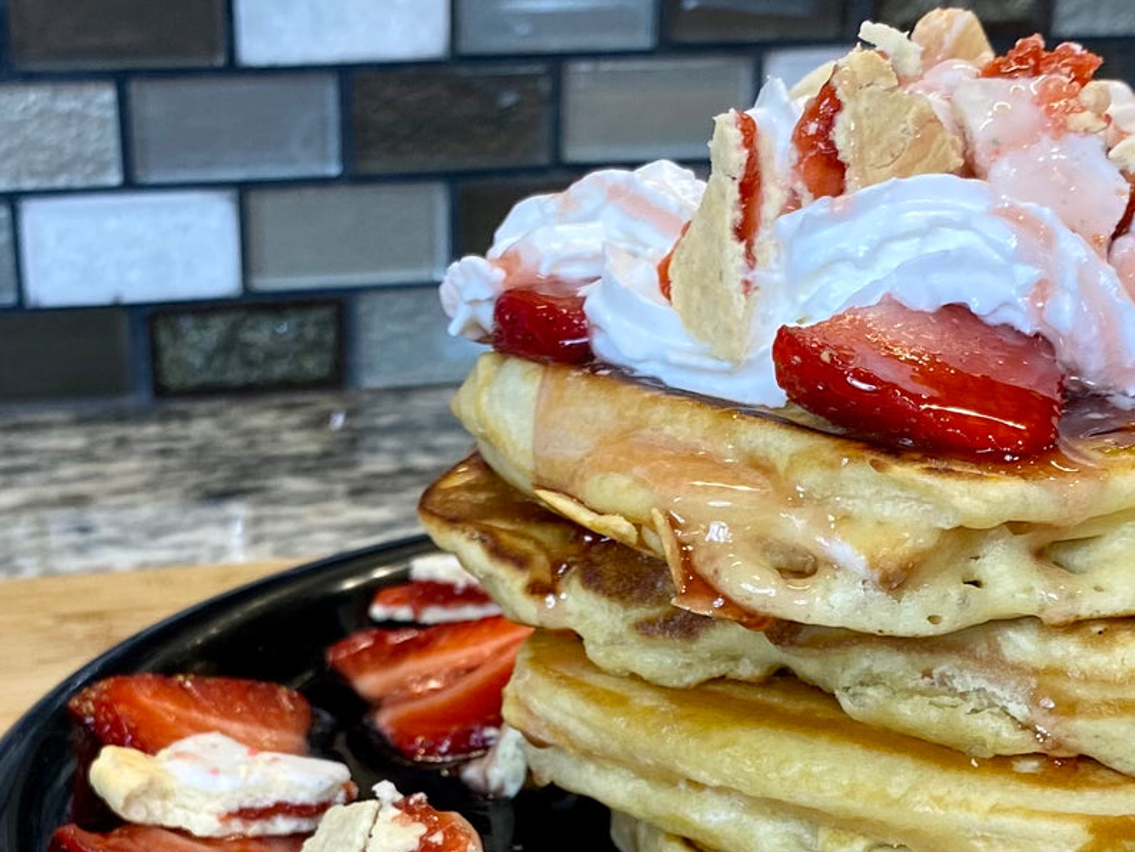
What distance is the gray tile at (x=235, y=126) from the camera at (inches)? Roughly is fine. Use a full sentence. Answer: The distance from the camera to the gray tile at (x=235, y=126) is 24 in.
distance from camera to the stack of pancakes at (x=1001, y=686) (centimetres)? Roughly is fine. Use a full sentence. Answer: The distance between the lens and the stack of pancakes at (x=1001, y=686) is 38 cm.
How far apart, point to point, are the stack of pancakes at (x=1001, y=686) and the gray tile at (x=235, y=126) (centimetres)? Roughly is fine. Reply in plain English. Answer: Straight-line distance, the stack of pancakes at (x=1001, y=686) to the gray tile at (x=235, y=126): 28 cm.
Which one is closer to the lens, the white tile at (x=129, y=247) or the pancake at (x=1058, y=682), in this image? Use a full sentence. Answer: Of the white tile at (x=129, y=247) and the pancake at (x=1058, y=682), the one in front from the camera's view is the pancake.
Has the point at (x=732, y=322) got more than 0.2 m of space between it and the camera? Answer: yes
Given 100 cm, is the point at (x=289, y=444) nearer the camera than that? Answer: yes
